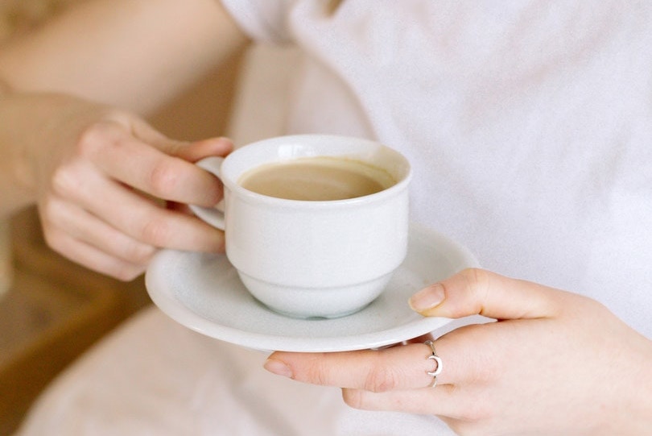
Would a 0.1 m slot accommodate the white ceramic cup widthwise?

yes

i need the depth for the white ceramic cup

That's 0.454 m.

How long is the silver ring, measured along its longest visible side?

Best guess, 0.018 m.

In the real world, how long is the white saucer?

0.140 m.

